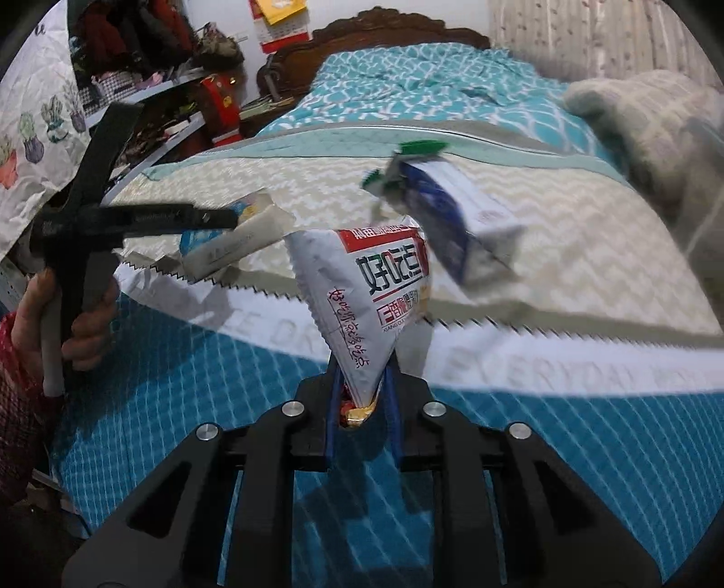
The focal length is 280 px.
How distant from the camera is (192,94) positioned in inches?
51.28

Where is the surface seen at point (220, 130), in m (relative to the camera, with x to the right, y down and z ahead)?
(-0.998, -1.140, 1.547)

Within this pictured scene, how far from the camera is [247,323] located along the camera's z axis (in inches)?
7.39

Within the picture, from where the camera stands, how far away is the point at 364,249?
10.3cm

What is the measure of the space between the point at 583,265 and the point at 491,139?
12.31 inches

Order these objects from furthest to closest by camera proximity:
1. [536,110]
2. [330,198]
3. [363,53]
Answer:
[363,53], [536,110], [330,198]

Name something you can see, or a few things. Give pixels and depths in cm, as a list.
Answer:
- white snack bag (362, 289): 9.9 cm

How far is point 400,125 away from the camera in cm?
42.5

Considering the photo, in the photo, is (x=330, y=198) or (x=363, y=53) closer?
(x=330, y=198)

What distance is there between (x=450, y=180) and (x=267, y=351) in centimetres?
18.0

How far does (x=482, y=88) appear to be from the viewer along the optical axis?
766 millimetres

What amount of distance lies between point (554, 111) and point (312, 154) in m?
0.610

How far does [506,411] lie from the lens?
123 millimetres

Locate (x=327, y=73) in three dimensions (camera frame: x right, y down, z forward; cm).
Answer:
(-21.3, -137.6, 136.4)

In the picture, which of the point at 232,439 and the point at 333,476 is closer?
the point at 232,439

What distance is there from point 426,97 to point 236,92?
1.710 m

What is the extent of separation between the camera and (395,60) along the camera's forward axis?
1325 millimetres

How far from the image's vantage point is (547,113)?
0.461 m
